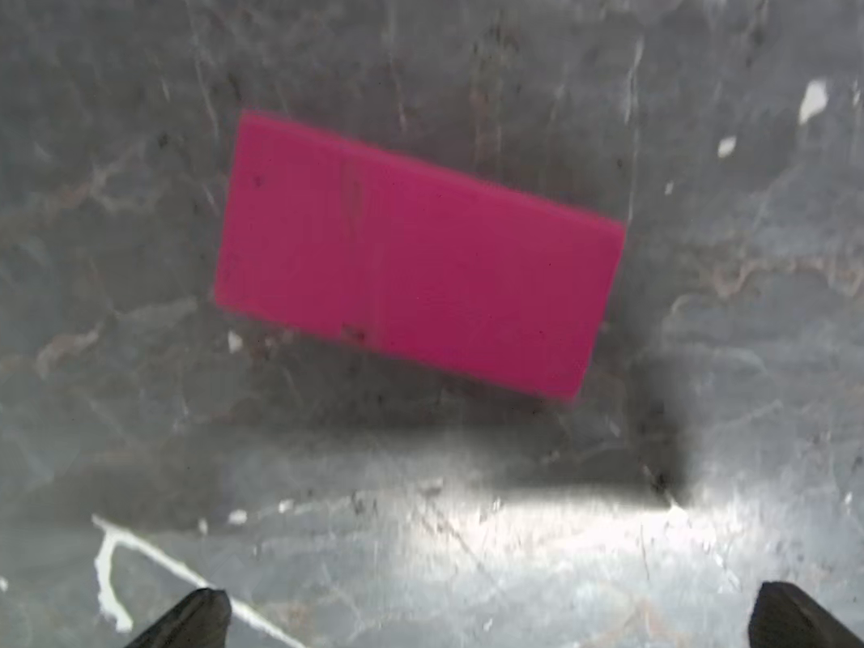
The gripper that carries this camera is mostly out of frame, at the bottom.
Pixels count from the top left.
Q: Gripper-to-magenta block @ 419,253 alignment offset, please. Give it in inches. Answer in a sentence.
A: The in-plane displacement between the gripper axis and the magenta block @ 419,253 amounts to 0.5 inches left and 2.2 inches up.
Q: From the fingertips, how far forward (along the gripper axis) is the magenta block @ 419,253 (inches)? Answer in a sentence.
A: The gripper's remaining advance to be level with the magenta block @ 419,253 is 0.9 inches.
